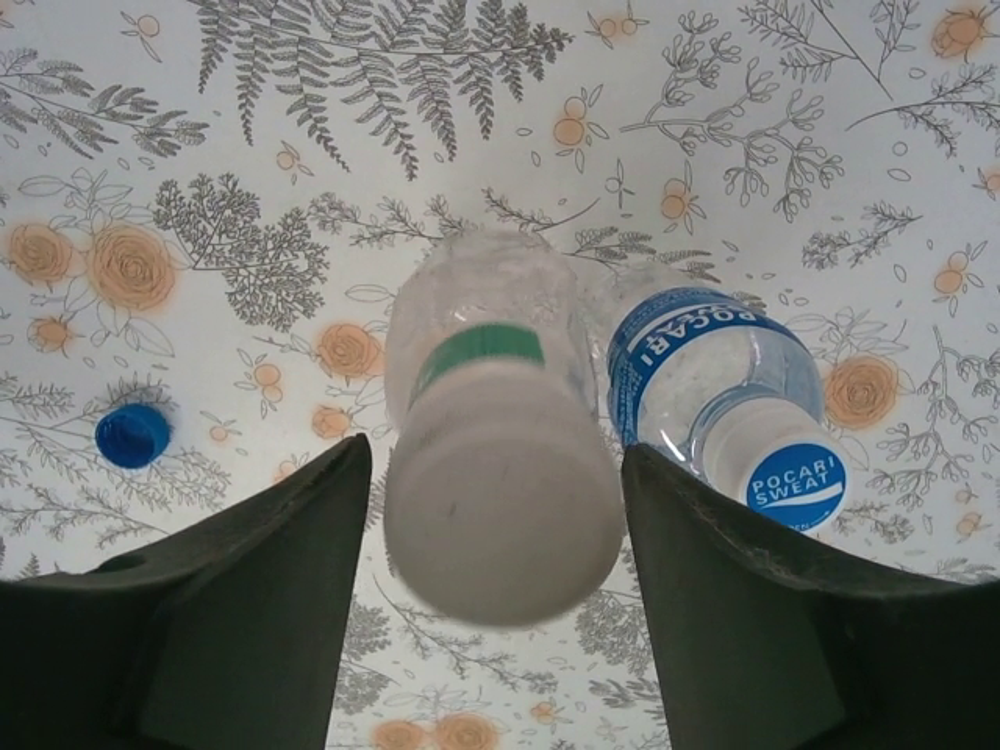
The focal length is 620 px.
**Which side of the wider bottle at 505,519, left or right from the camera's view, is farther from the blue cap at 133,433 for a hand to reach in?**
right

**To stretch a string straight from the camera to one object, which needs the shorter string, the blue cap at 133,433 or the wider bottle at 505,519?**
the wider bottle

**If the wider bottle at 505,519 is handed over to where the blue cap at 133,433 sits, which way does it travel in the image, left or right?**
left

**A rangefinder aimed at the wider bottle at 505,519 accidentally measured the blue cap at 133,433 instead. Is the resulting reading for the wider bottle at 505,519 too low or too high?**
too high

